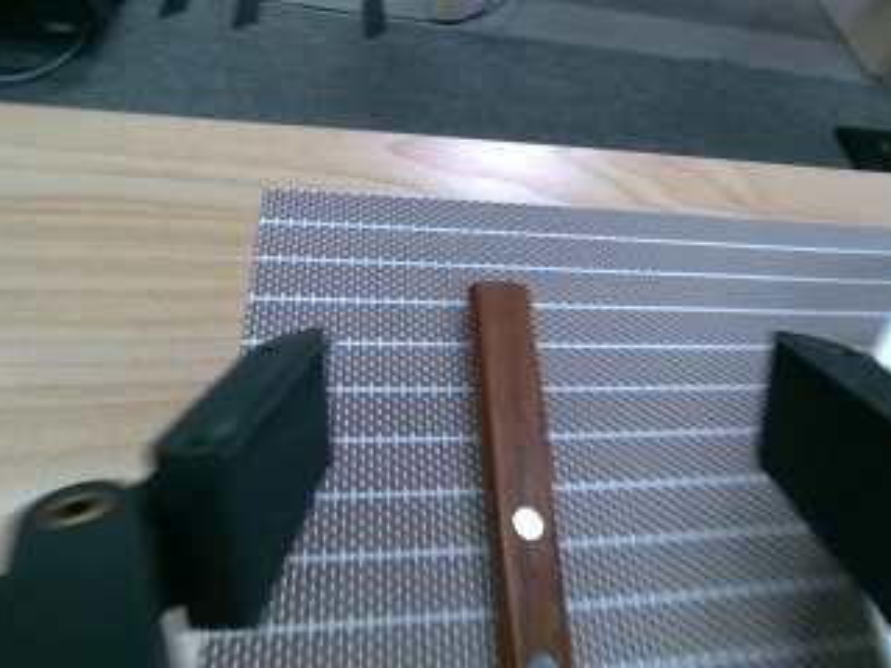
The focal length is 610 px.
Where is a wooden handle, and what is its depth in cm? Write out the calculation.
Pixel: (519, 471)
Edges: (484, 478), (548, 472)
Size in pixels = sqrt((548 - 484)**2 + (478 - 472)**2) = 64 px
True size ~ 1.4 cm
Depth = focal length * true size / size in pixels = 610 * 1.4 / 64 = 13.3 cm
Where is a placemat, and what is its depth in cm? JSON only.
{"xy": [708, 585], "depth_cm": 13.5}
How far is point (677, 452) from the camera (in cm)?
15.2
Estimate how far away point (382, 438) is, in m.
0.140
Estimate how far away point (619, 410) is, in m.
0.155
